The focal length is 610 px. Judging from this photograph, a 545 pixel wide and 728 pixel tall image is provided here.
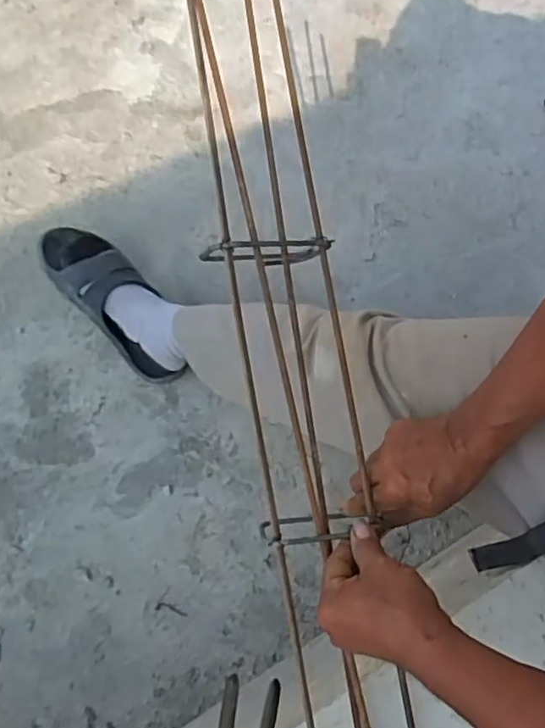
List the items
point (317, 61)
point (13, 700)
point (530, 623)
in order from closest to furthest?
point (530, 623) < point (13, 700) < point (317, 61)

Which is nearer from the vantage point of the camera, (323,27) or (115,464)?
(115,464)

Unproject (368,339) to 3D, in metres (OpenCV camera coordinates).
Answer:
(0.117, -0.027, 0.693)

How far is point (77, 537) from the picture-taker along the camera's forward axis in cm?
106.4

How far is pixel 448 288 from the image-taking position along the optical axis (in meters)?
1.044

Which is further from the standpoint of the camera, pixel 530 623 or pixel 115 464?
pixel 115 464

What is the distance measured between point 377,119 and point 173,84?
38.1cm

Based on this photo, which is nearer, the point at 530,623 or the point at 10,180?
the point at 530,623

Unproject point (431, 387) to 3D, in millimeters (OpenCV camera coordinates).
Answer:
(166, 25, 598)

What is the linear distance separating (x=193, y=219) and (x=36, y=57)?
44.0 cm

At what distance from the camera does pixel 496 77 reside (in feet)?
3.556

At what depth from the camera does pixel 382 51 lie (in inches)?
45.38

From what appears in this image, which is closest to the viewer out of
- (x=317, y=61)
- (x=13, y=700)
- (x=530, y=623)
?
(x=530, y=623)

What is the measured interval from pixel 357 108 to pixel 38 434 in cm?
79.5

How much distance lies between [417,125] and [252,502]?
732 mm

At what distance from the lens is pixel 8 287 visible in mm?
1176

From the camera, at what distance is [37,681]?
40.15 inches

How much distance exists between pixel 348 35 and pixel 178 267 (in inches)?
21.88

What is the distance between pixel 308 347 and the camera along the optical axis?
736 mm

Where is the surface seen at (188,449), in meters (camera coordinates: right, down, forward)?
(-0.120, 0.142, 1.060)

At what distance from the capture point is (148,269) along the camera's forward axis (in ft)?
3.658

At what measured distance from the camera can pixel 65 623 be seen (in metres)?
1.039

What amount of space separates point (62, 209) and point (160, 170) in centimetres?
18.3
